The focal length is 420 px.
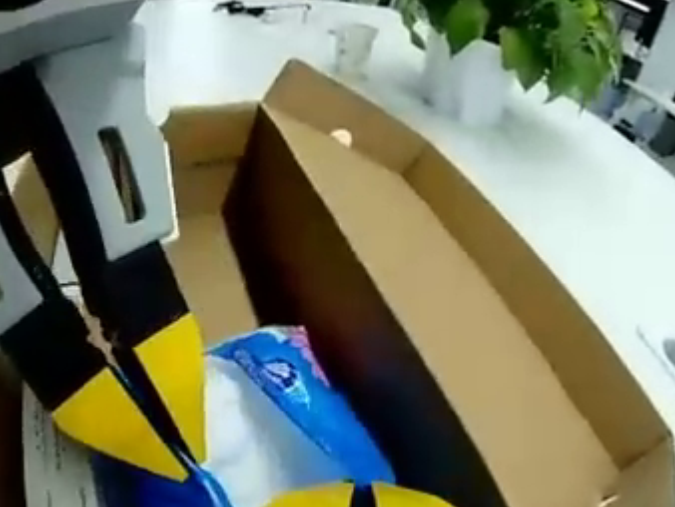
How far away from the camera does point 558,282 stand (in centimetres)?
24.5

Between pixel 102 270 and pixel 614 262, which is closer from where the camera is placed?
pixel 102 270

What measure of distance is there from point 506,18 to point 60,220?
0.522 meters

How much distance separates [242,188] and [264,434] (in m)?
0.197

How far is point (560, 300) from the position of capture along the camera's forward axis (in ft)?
0.792

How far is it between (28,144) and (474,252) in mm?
277

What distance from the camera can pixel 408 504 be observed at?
0.287 ft

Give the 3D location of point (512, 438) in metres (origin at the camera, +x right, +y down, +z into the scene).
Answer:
(0.061, 0.065, 0.130)

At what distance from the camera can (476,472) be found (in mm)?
109

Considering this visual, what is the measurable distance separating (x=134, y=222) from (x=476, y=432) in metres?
0.115

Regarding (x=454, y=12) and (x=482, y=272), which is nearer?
(x=482, y=272)

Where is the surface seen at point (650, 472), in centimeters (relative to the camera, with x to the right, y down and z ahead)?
(14.1, 9.7, 13.3)

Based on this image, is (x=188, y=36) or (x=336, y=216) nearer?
(x=336, y=216)

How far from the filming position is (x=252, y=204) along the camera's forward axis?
0.924ft

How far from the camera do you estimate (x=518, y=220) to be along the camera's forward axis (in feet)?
1.280

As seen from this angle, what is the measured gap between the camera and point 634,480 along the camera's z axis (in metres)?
0.139

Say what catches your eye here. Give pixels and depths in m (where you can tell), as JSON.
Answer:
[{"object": "potted plant", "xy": [490, 2], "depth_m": 0.429}, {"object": "open cardboard shoe box", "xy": [500, 350]}]

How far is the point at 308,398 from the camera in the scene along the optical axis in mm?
148
